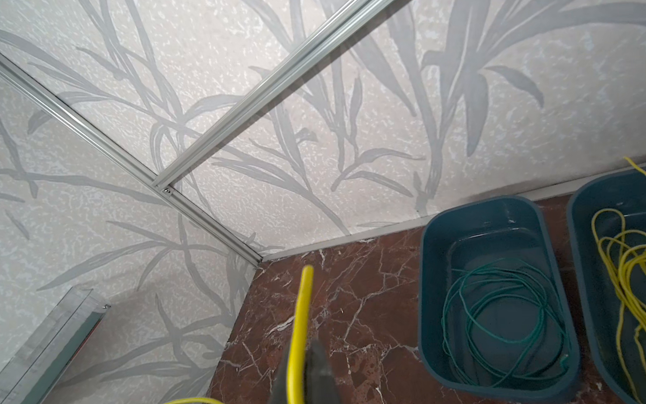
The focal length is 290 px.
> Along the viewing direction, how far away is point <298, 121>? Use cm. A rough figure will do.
55 centimetres
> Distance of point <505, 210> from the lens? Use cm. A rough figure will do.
46 centimetres
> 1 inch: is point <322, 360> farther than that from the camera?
yes
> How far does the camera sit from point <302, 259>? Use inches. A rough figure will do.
32 inches
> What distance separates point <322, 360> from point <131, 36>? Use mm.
638 millimetres
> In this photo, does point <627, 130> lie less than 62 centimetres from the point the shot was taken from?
yes
